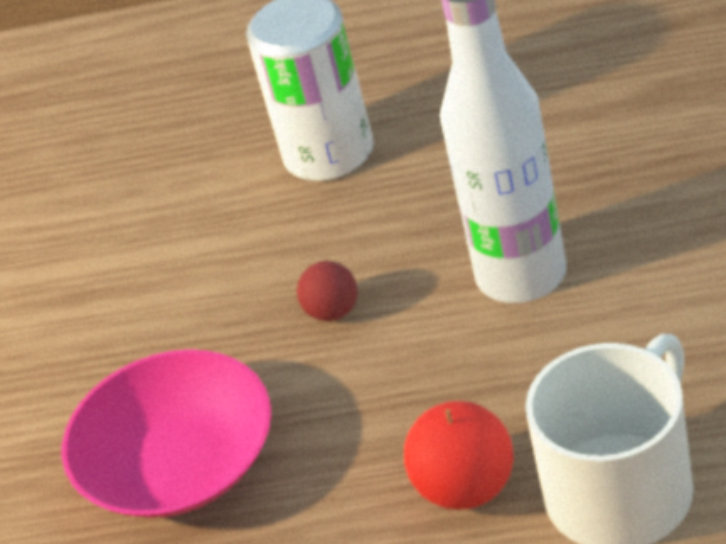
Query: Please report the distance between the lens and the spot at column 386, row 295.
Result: 50.9 inches
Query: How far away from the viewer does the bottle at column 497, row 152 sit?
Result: 46.3 inches
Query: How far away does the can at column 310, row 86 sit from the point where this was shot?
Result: 52.0 inches
